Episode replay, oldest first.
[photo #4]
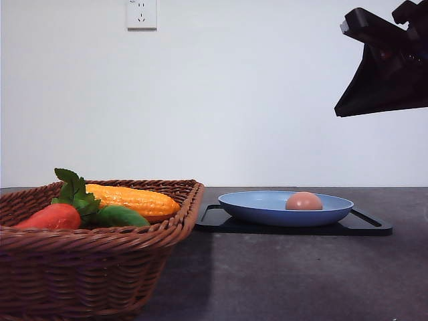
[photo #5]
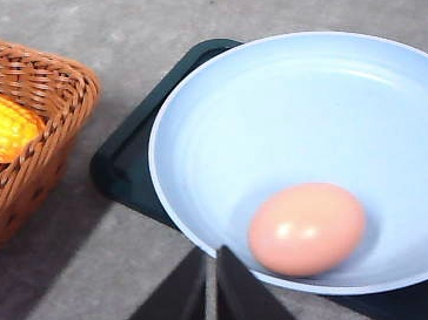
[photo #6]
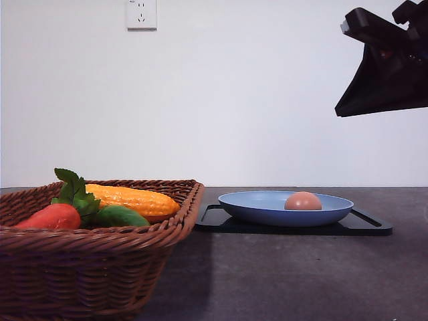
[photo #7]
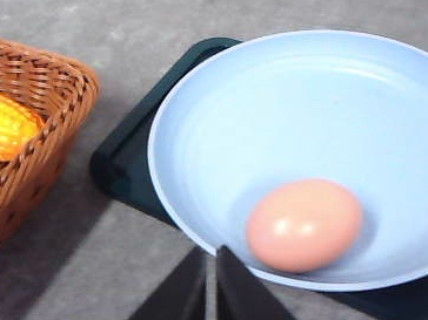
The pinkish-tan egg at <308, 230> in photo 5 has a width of 55 millimetres.
